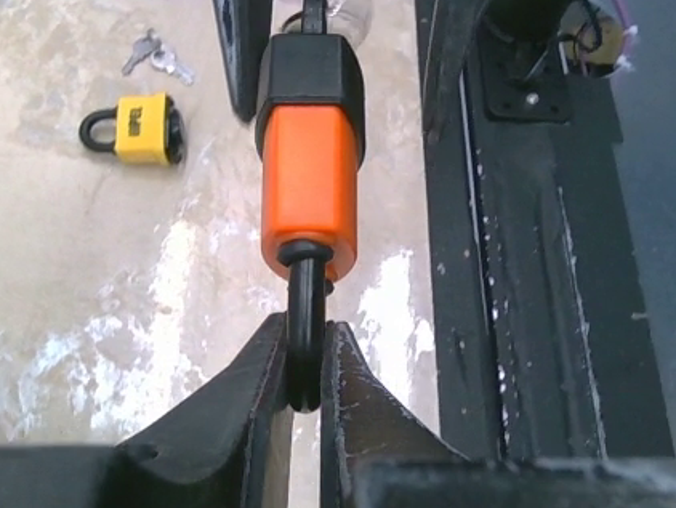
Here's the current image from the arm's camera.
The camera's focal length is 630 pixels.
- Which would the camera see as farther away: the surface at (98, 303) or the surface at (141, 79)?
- the surface at (141, 79)
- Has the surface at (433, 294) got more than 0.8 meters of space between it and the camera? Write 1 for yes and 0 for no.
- 0
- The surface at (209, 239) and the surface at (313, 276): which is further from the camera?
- the surface at (209, 239)
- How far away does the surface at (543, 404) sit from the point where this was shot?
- 0.402 meters
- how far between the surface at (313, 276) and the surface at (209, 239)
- 0.313 meters
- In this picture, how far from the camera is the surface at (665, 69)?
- 0.530 meters
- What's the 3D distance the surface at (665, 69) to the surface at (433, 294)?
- 0.306 meters
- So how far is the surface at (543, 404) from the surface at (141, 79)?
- 0.367 meters
